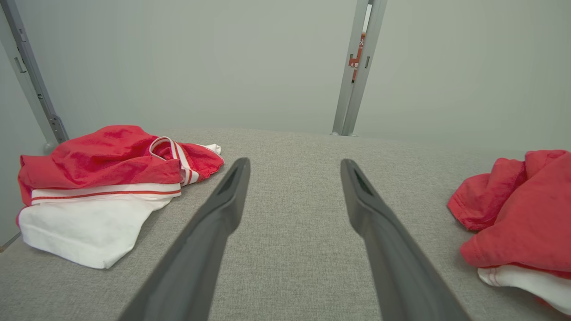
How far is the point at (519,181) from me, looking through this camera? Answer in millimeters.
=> Approx. 239mm
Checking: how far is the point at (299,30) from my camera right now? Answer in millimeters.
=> Approx. 621mm
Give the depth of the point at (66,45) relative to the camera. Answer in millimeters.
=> Approx. 626mm
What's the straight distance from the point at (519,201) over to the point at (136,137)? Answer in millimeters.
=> Approx. 467mm
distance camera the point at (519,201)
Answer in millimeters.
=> Approx. 212mm
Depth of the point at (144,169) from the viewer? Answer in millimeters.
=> Approx. 269mm
